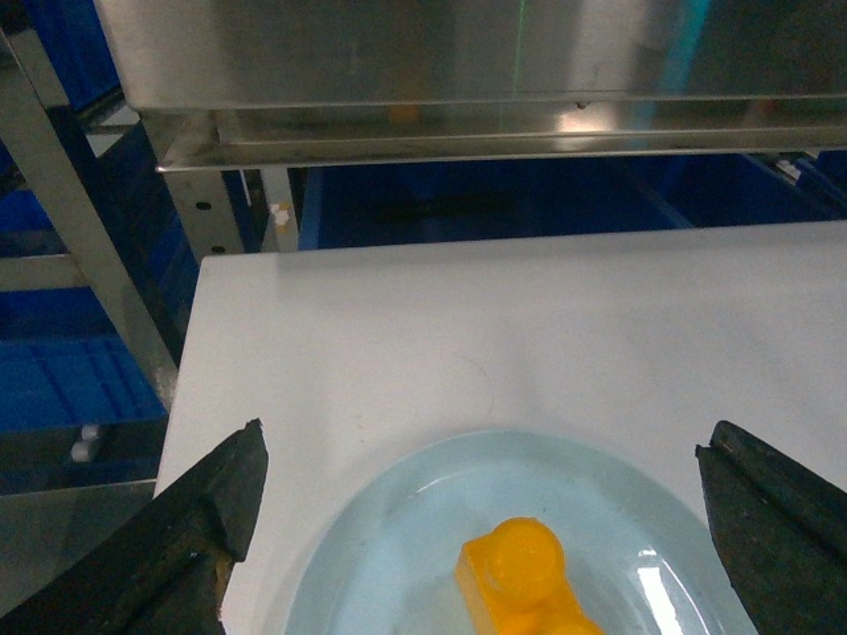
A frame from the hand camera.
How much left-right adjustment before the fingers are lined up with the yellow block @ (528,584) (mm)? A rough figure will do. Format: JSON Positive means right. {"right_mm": 20}
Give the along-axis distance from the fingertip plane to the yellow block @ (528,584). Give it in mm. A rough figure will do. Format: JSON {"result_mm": 27}
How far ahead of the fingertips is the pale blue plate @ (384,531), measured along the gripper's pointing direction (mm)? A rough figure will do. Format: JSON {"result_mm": 77}
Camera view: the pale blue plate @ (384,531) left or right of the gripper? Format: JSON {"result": "left"}
